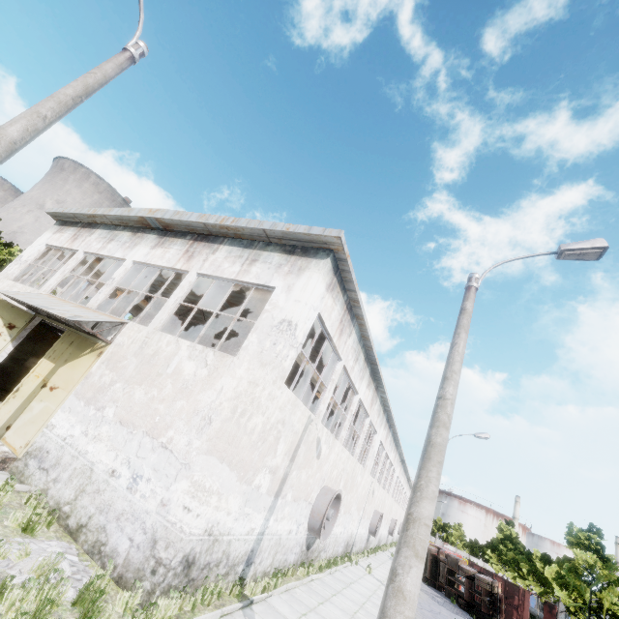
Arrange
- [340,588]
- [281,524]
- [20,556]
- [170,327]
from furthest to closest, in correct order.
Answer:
[170,327]
[340,588]
[281,524]
[20,556]

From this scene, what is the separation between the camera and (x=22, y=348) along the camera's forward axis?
1834 cm

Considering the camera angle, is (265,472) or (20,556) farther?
(265,472)

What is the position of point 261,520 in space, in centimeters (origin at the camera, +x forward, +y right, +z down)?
(954, -148, 651)

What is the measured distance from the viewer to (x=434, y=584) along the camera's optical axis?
27.1 meters

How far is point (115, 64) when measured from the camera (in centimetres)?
568

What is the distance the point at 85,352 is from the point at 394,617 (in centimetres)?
1171

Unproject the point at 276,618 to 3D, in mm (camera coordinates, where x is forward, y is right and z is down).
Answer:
(8406, -906, 8393)

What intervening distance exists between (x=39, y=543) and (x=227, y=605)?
4.64 metres

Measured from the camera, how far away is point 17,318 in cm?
1313

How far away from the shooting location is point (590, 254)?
22.5ft

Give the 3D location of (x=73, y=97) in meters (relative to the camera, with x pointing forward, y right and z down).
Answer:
(5.21, -3.97, -3.58)

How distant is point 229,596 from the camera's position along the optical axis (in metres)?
8.35

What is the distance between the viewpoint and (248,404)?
8.00 metres

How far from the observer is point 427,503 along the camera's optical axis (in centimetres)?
511

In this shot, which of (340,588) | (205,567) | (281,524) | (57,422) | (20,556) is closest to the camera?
(20,556)

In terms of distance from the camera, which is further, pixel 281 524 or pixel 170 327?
pixel 170 327

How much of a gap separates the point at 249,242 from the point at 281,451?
7548mm

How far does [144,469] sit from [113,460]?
1119 millimetres

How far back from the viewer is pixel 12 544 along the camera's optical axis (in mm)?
6145

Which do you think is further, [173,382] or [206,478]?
[173,382]

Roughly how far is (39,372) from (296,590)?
1211 centimetres

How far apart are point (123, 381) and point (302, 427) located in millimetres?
6025
